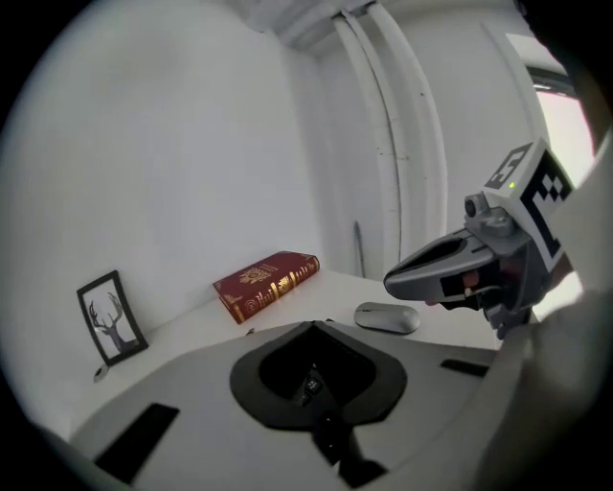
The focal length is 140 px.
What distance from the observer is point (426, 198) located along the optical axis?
0.428 meters

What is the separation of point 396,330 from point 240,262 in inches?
17.21

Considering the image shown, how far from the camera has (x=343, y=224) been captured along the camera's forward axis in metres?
0.813

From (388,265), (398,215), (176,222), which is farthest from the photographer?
(388,265)

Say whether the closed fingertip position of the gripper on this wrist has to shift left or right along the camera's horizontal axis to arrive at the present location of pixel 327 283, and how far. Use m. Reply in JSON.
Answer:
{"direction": "right", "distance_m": 0.039}

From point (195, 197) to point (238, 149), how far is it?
0.664 ft

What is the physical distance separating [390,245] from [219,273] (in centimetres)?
66.0

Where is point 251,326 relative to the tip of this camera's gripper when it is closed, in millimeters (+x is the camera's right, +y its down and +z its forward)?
(-124, 105, 151)

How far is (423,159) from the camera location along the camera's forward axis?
384 millimetres

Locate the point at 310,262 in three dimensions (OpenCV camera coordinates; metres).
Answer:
(0.006, 0.040, 0.410)

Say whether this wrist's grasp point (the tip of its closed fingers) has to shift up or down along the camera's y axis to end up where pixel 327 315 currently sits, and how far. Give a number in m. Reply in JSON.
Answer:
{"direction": "down", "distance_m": 0.075}

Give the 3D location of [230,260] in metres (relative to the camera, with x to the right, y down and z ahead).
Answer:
(-0.239, 0.037, 0.409)

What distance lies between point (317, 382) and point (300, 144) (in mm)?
732

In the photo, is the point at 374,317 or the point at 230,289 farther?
the point at 230,289

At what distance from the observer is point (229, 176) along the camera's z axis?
1.231 feet

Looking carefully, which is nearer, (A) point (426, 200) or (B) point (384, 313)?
(B) point (384, 313)

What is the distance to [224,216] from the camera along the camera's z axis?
1.262 ft

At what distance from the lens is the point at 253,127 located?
1.288 feet

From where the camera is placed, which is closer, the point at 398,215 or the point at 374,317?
the point at 374,317

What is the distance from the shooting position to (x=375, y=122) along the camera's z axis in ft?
1.384

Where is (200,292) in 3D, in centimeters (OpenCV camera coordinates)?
(-31.1, 12.8, 35.0)

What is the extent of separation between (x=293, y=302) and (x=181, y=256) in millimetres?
320

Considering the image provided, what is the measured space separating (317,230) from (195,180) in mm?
506

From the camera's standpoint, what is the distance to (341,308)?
0.271 metres

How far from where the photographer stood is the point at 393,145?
429 mm

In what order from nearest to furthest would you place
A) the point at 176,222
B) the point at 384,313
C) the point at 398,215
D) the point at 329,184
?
1. the point at 384,313
2. the point at 176,222
3. the point at 398,215
4. the point at 329,184

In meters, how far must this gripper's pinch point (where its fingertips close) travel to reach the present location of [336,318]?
0.164
